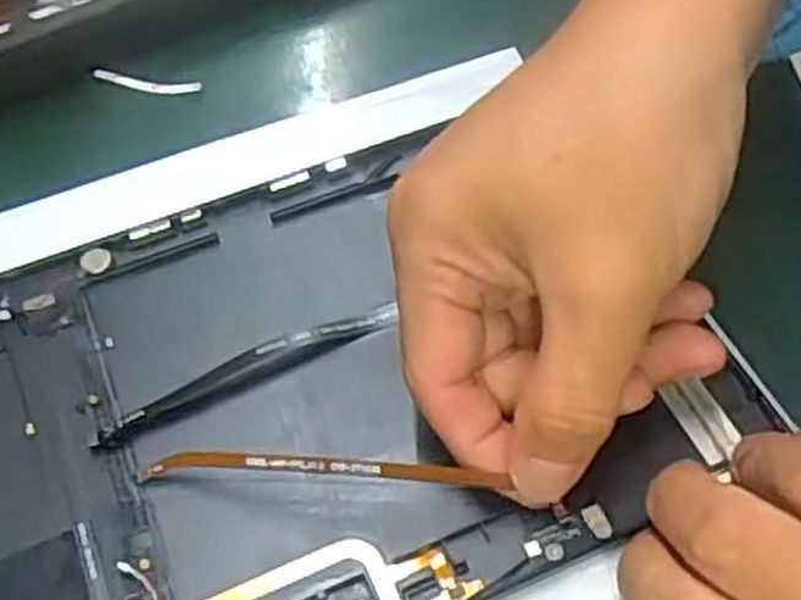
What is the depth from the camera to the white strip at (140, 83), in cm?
36.1
